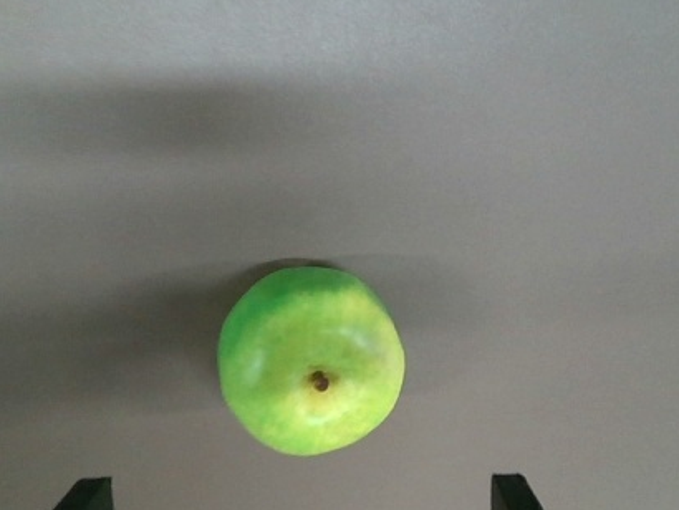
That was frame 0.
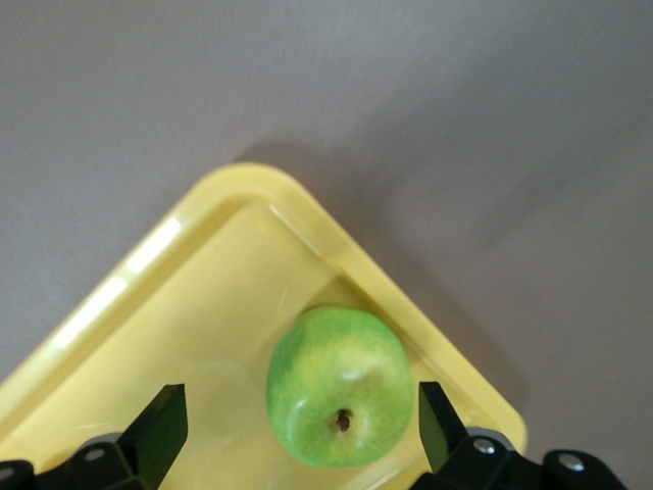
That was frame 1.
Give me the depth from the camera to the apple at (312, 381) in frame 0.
Looks like 26.5cm.

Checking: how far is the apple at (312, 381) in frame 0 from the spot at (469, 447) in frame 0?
14.0cm

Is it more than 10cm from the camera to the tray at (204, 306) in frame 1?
Yes

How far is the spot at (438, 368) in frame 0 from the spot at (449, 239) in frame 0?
I'd say 7.2cm.

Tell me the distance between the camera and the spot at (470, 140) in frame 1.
Approximately 21.8cm.

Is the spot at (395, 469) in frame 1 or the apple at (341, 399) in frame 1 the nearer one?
The apple at (341, 399) in frame 1 is closest.

